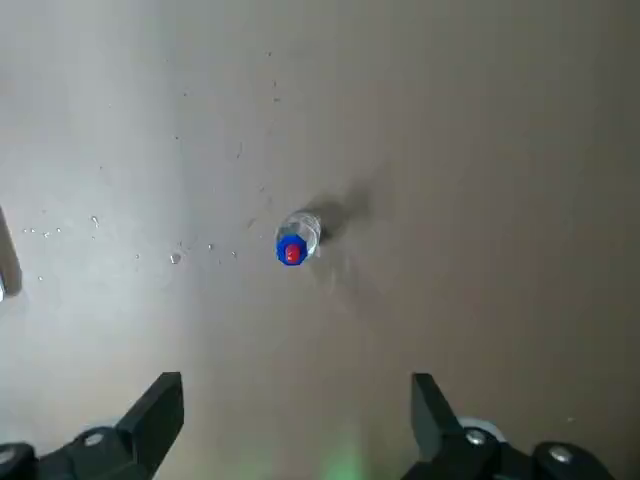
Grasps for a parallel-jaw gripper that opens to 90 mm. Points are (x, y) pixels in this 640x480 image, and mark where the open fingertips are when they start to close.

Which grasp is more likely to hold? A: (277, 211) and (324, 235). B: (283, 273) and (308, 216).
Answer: B

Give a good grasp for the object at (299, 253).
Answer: [[269, 232], [319, 250]]

